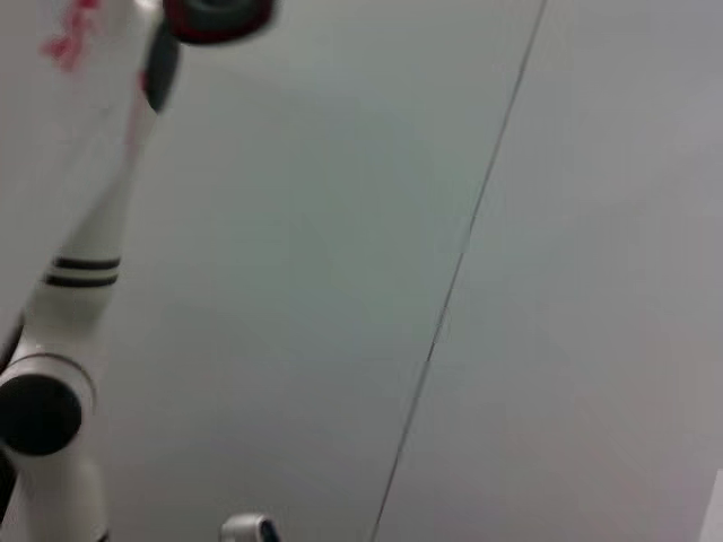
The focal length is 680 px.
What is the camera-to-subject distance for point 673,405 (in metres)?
0.856

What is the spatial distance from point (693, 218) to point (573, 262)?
0.171 m

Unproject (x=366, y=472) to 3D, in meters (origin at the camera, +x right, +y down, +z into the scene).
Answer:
(-0.003, 0.229, 0.787)

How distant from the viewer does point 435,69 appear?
826 mm

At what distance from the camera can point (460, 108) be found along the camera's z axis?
2.717ft

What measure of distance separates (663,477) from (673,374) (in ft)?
0.415

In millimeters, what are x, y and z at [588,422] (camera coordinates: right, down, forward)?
(265, 182, 836)

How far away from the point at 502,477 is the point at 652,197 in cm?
39.4

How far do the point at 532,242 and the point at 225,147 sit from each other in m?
0.382

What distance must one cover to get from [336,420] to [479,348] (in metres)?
0.190

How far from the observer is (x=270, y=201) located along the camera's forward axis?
0.784 metres

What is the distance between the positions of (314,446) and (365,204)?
0.933 ft

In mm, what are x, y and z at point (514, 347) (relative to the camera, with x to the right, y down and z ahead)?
(175, 90, 825)

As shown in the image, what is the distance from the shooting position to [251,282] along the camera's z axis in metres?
0.776

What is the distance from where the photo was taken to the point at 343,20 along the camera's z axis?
81.0 cm

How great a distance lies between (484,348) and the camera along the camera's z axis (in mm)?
819

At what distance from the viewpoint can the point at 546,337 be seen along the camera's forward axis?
0.832 metres

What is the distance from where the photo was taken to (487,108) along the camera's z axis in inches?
32.84
